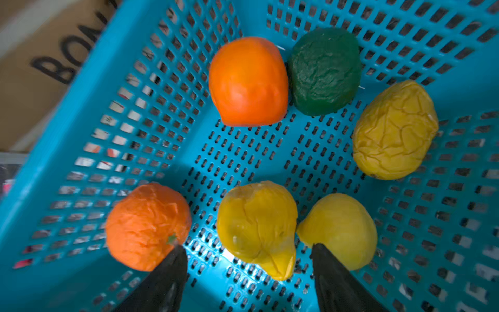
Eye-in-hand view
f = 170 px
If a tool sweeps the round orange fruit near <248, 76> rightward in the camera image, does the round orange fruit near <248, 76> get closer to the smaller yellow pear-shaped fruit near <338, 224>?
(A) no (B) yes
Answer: (B)
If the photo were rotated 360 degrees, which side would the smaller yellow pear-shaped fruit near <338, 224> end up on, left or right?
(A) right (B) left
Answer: (A)
